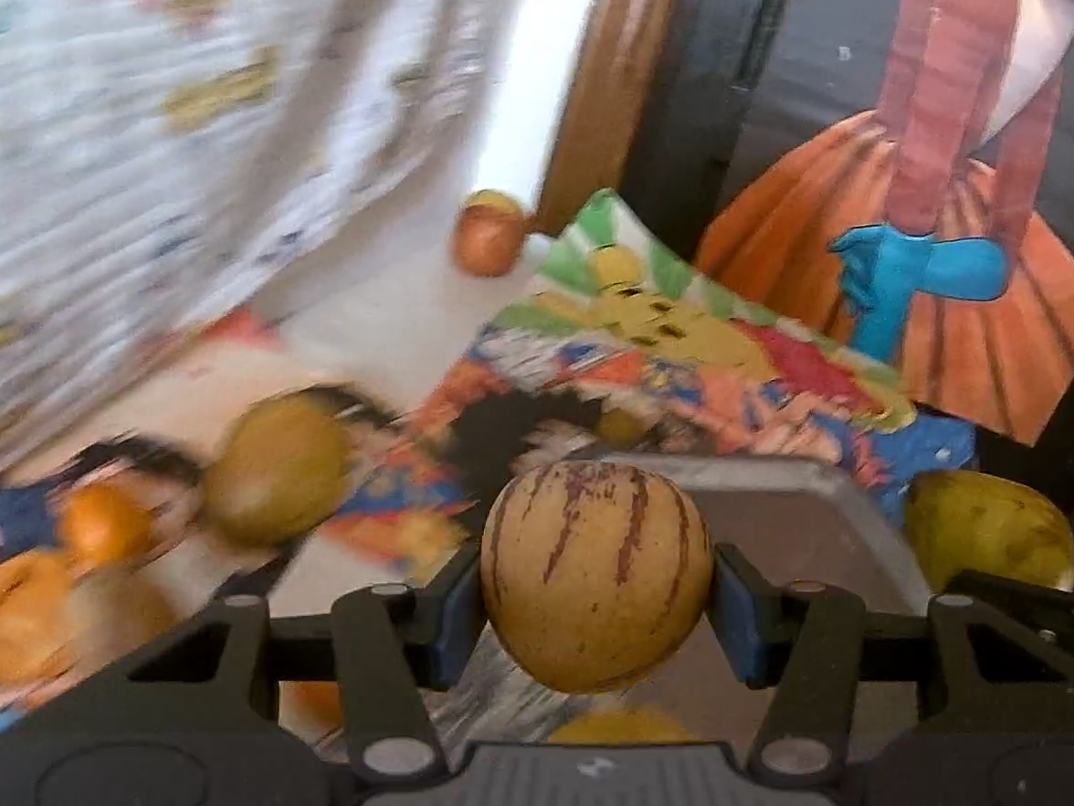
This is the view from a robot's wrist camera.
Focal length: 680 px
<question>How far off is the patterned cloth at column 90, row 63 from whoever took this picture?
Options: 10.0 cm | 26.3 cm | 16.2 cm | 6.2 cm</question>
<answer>16.2 cm</answer>
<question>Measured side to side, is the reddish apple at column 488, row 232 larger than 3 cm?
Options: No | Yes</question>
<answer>Yes</answer>
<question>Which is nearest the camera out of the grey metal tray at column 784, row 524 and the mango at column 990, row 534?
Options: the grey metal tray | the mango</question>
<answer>the mango</answer>
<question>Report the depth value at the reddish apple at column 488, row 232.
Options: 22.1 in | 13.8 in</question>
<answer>22.1 in</answer>
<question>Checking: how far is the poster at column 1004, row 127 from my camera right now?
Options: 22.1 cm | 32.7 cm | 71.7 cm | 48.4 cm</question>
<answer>71.7 cm</answer>
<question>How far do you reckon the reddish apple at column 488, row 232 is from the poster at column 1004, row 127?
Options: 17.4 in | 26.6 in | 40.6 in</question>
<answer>26.6 in</answer>
